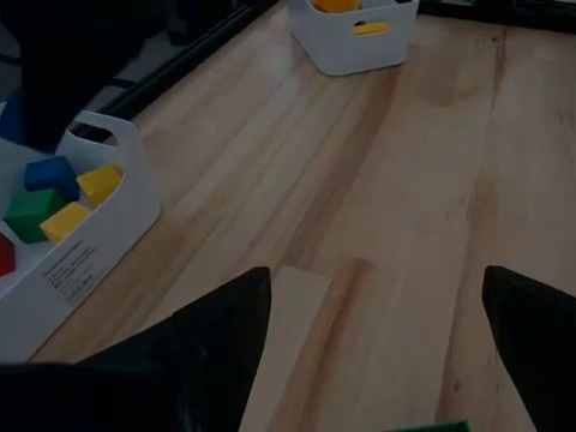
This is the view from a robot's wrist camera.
To keep clear of the blue cube seen at (51, 174), should the operator jog the gripper to the left or right, as seen in the camera image?
right
Which way should the camera turn, left or right, for the blue cube seen at (51, 174) to leave the frame before whatever is at the centre of the current view does?
right
